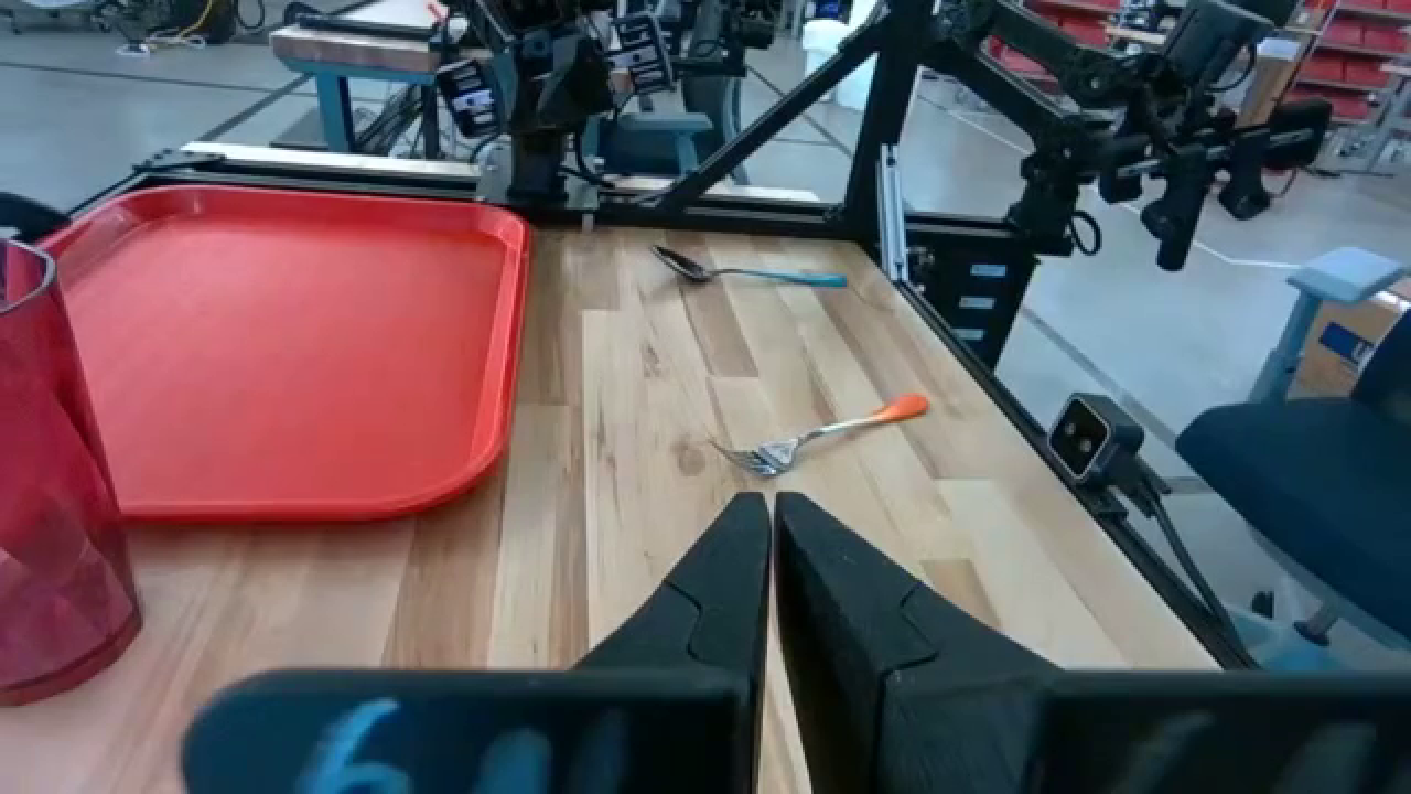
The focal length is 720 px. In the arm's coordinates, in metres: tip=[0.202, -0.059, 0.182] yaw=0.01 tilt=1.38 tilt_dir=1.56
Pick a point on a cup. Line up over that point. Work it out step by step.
Cup: at (71, 616)
Spot straight below the gripper: below the picture
Error right in the picture ≈ -0.237 m
Error up in the picture ≈ 0.105 m
Picture right, in the arm's axes = (cos(yaw), sin(yaw)) = (cos(0.01), sin(0.01)) = (1.000, 0.010)
Picture up, in the arm's axes = (-sin(yaw), cos(yaw)) = (-0.010, 1.000)
Move = error right × picture right + error up × picture up = -0.237 × (1.000, 0.010) + 0.105 × (-0.010, 1.000) = (-0.238, 0.103) m
Goal = tip + move = (0.202, -0.059) + (-0.238, 0.103) = (-0.036, 0.044) m
Distance to move = √((-0.238)² + 0.103²) = 0.259 m
Lined up already (within 0.02 m)? 0.259 ≥ 0.02, so no
